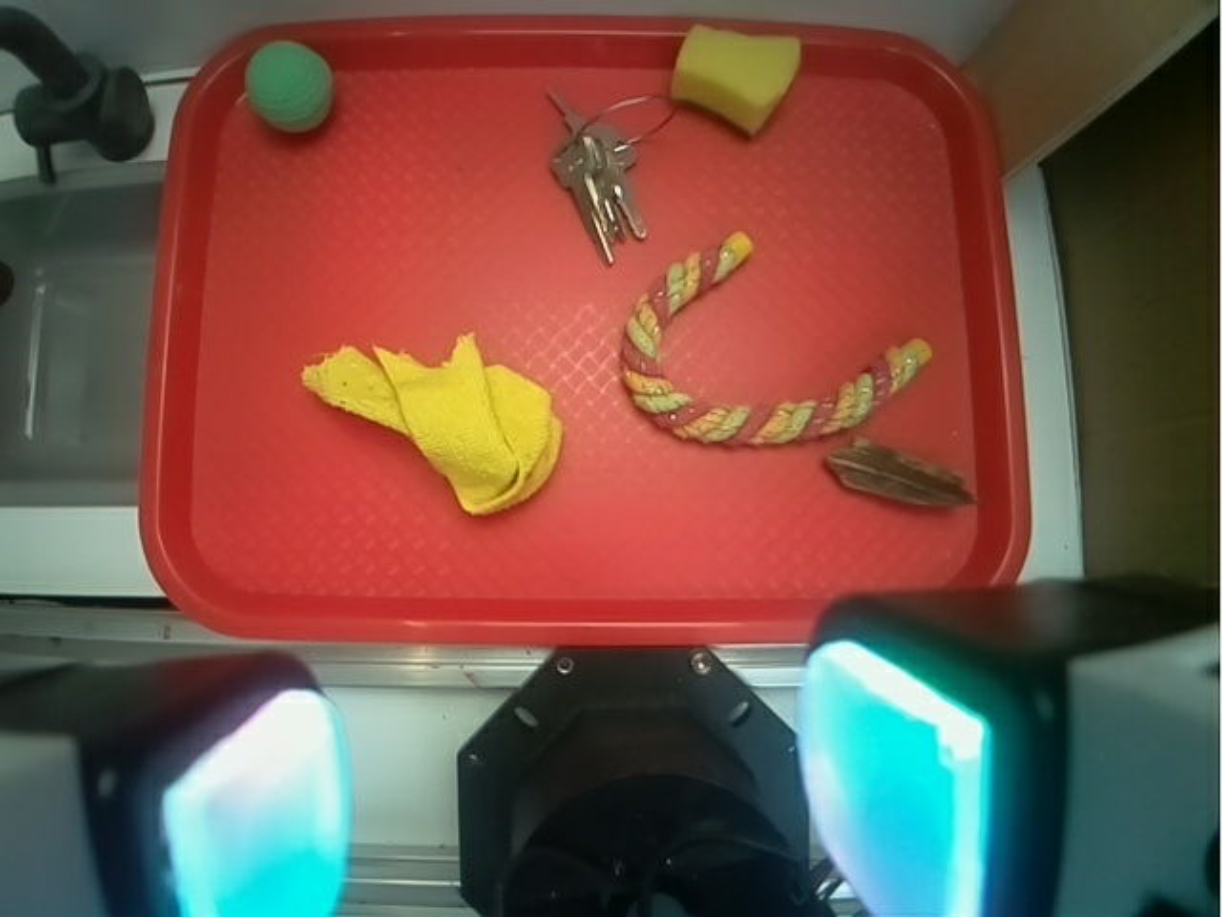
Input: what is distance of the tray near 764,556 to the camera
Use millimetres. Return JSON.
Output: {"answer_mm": 294}
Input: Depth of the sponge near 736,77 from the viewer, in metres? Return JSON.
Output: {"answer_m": 0.287}
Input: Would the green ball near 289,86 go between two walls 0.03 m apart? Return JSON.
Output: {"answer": false}
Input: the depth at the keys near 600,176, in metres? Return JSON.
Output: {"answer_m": 0.304}
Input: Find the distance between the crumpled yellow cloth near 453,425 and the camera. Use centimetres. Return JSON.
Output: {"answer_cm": 25.0}
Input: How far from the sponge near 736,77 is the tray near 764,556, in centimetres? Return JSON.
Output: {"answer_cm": 22.6}
